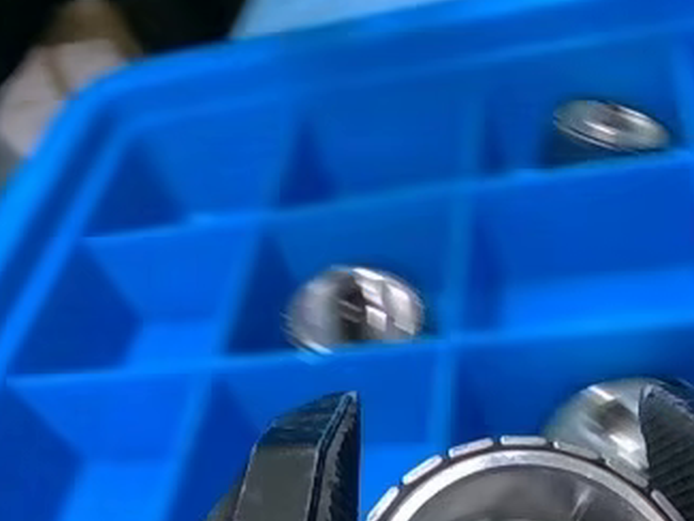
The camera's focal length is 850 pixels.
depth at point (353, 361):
16.9 centimetres
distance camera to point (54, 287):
21.0 centimetres
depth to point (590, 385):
15.8 centimetres
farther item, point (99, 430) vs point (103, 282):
point (103, 282)
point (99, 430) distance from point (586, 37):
14.9 centimetres
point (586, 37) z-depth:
20.6 centimetres
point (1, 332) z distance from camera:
19.7 centimetres
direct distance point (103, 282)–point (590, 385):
13.0 centimetres
